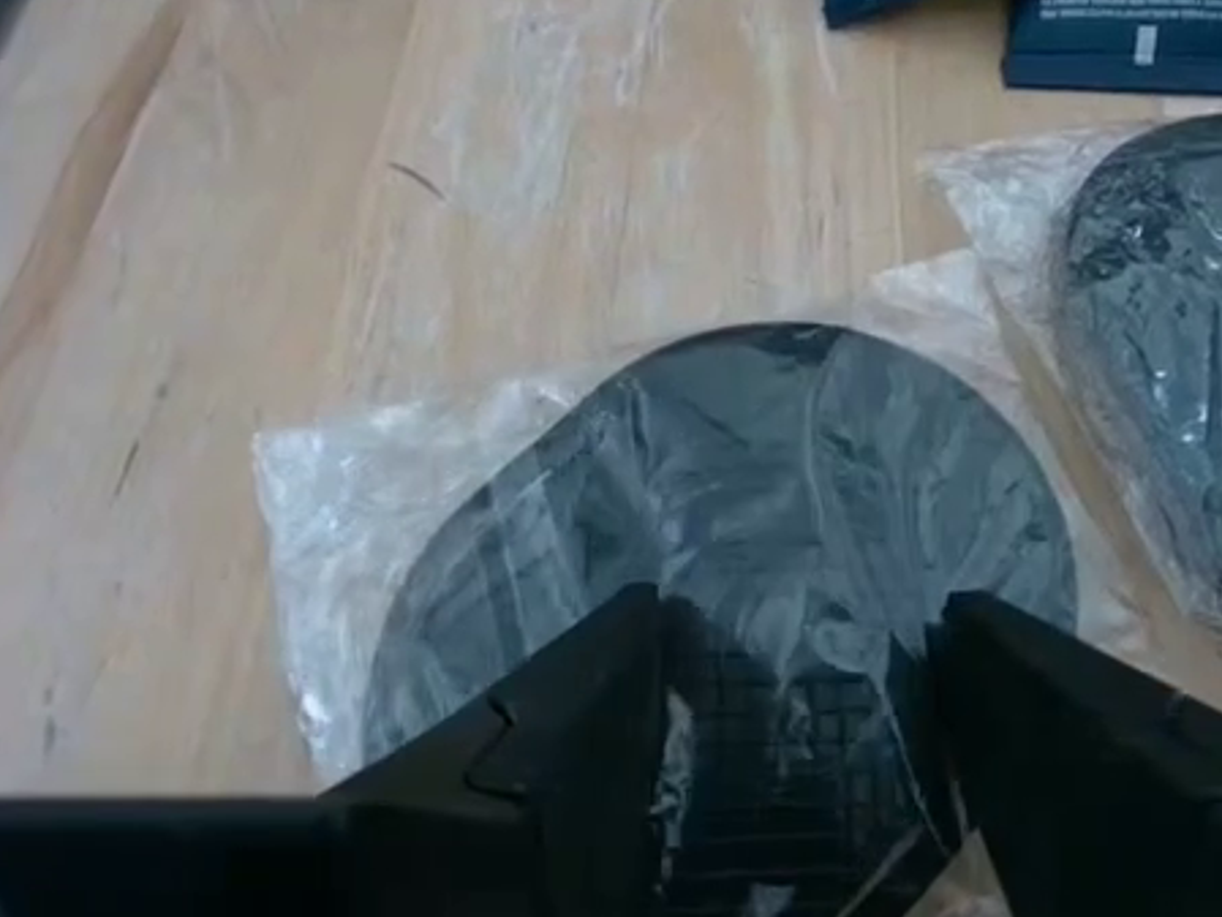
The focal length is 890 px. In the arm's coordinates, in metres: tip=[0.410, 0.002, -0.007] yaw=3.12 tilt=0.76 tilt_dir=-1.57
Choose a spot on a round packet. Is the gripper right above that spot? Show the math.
Round packet: at (733, 564)
Spot straight below the gripper: (793, 620)
Offset right in the picture ≈ -0.008 m
Offset up in the picture ≈ 0.002 m
Picture right, in the arm's axes = (cos(yaw), sin(yaw)) = (cos(3.12), sin(3.12)) = (-1.000, 0.022)
Picture up, in the arm's axes = (-sin(yaw), cos(yaw)) = (-0.022, -1.000)
Move = offset right × picture right + offset up × picture up = -0.008 × (-1.000, 0.022) + 0.002 × (-0.022, -1.000) = (0.008, -0.002) m
Target = tip + move = (0.410, 0.002) + (0.008, -0.002) = (0.418, 0.000) m
Distance to move = √(0.008² + (-0.002)²) = 0.008 m
Lined up (within 0.02 m)? 0.008 < 0.02, so yes
